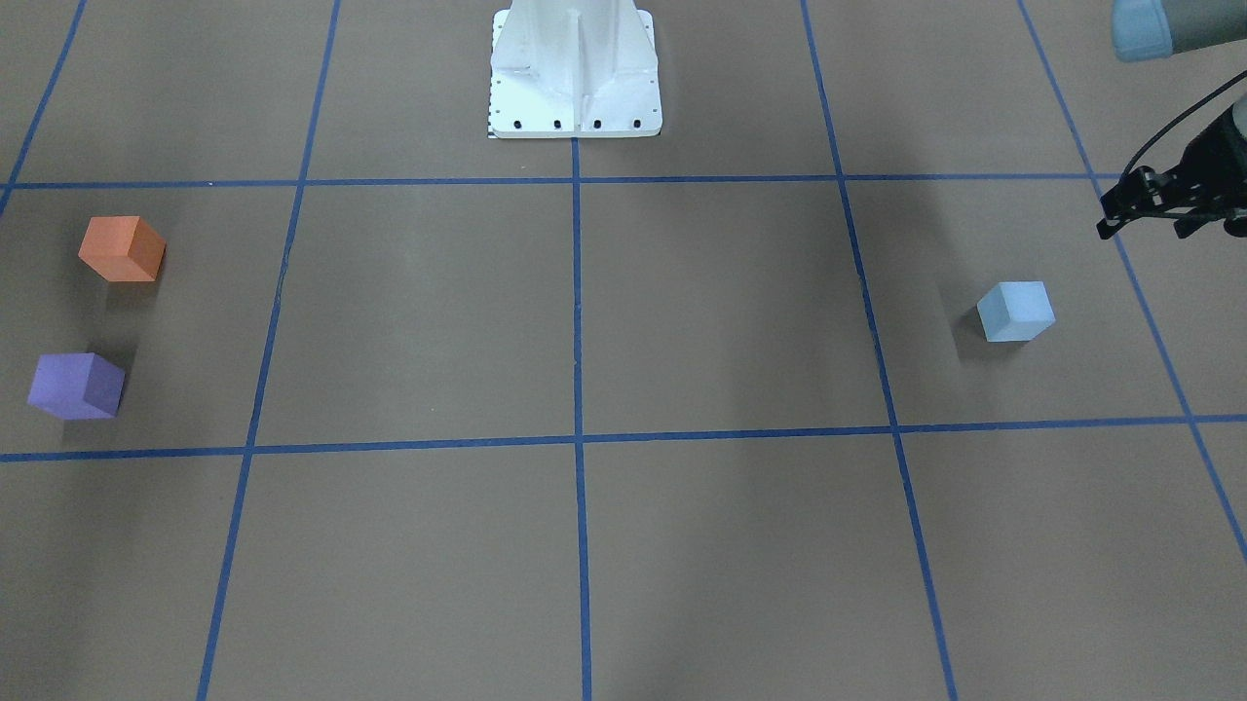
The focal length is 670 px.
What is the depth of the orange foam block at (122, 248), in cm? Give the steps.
Edge pixels: (122, 216), (122, 281)
Real size ≈ 8.5 cm
Size in pixels = 281 − 216 = 65 px
Depth = focal length × real size / size in pixels = 670 × 8.5 / 65 = 87.6 cm
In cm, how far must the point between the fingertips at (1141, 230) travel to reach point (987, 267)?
20.8
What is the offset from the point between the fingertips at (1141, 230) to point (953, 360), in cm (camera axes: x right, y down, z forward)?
-15.3, 15.1, 12.9
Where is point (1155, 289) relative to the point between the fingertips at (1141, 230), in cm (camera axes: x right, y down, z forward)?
17.2, 4.9, 19.7
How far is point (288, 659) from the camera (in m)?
0.72
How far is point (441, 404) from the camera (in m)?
0.84
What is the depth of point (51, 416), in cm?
80.4
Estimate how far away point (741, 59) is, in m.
1.11
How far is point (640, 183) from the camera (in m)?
1.00
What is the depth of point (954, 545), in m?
0.80
